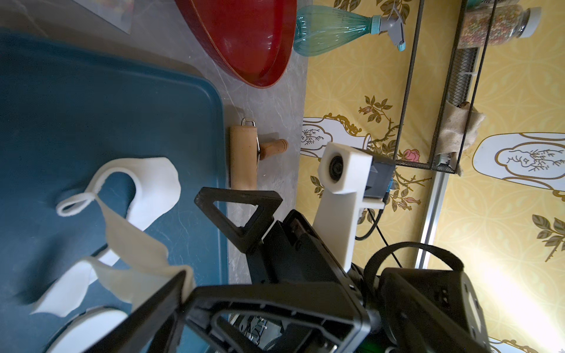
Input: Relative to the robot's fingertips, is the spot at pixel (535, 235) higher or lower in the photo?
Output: Higher.
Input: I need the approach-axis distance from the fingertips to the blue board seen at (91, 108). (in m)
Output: 0.084 m.
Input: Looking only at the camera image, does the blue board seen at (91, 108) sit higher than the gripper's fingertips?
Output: Yes.
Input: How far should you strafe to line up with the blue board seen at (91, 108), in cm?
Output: 14.0 cm left.
